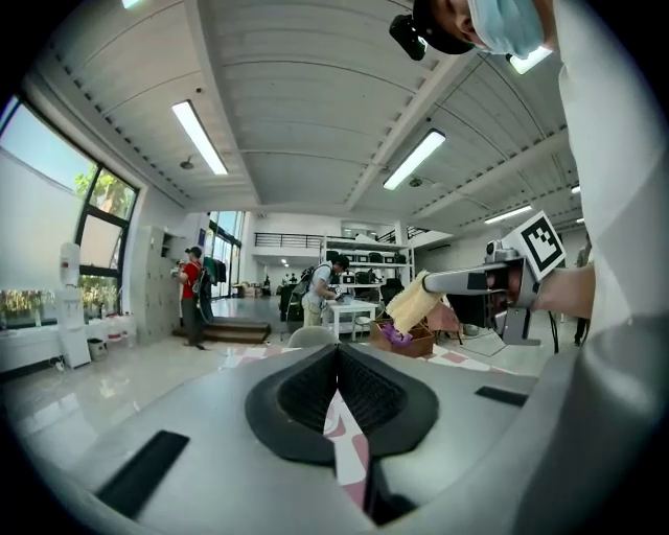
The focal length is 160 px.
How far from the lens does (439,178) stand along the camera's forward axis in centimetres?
232.6

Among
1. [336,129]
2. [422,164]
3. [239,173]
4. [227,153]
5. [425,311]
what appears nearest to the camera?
[425,311]

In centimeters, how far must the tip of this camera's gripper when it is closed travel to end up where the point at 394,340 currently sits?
43.5

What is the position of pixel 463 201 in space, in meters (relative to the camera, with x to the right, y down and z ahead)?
(2.903, -1.492, 2.838)

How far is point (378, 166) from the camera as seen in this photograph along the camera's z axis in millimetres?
2025

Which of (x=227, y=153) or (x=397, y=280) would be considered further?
(x=397, y=280)

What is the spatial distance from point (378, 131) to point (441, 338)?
140.41 inches

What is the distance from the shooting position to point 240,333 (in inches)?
95.40

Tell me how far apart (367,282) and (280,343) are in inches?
78.40

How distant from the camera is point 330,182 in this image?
2747 mm

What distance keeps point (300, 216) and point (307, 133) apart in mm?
3908

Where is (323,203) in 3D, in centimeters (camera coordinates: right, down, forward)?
(-27.5, -146.7, 346.7)

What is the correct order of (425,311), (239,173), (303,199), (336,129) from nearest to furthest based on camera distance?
(425,311)
(336,129)
(239,173)
(303,199)

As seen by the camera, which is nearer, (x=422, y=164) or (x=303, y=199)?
(x=422, y=164)

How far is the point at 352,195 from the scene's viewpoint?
305.9 cm

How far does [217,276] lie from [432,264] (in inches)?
315.81

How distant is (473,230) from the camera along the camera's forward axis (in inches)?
153.59

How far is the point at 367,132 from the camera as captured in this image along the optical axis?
63.66 inches

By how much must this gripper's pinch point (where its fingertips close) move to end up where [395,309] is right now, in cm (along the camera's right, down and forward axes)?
(8.1, 1.1, 11.0)

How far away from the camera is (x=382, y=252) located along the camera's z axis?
142.00 inches

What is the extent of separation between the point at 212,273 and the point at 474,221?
794.2 cm

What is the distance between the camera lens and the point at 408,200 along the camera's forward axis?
3229 millimetres

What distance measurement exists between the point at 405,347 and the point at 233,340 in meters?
2.79

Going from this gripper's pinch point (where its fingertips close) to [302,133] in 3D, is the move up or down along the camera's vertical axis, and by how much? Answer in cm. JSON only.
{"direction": "up", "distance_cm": 177.5}

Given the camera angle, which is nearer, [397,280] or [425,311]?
[425,311]

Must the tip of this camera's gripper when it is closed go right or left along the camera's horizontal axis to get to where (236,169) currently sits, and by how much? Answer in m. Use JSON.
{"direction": "left", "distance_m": 1.707}

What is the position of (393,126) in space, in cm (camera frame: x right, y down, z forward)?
(70.5, -170.4, 147.5)
